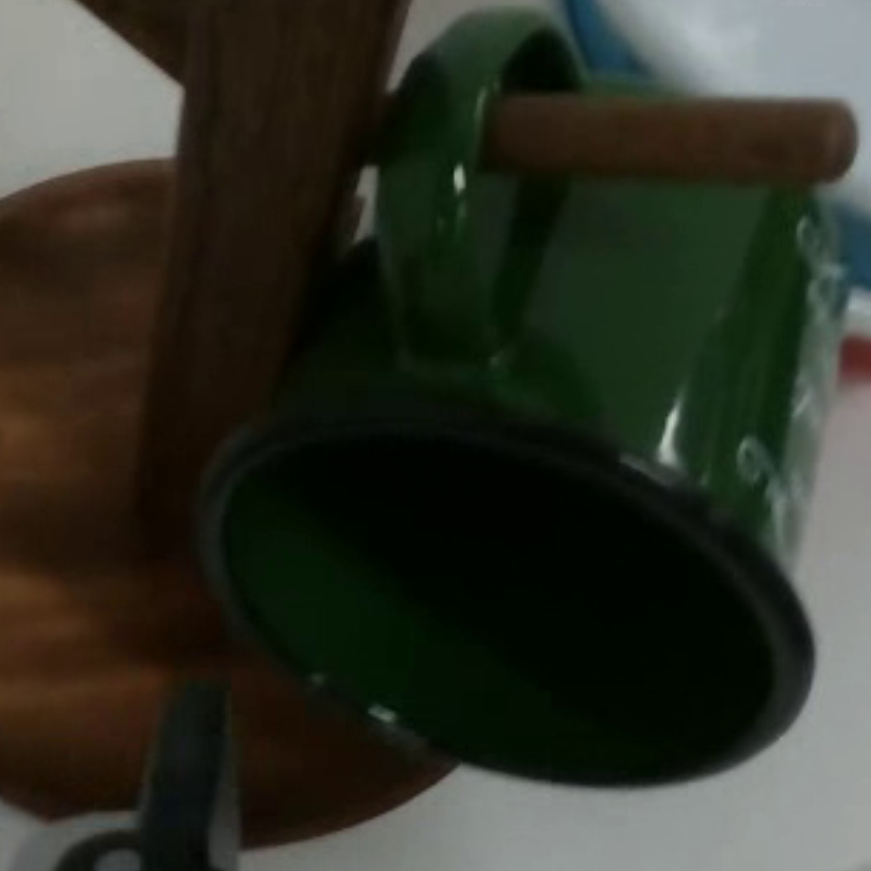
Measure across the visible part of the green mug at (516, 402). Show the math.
True span ≈ 6.6 cm
Edge pixels: (318, 304), (794, 540)
Span in pixels = √((794 − 318)² + (540 − 304)²) = 531 px
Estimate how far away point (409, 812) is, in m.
0.303
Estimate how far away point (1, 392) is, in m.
0.298
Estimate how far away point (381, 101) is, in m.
0.192
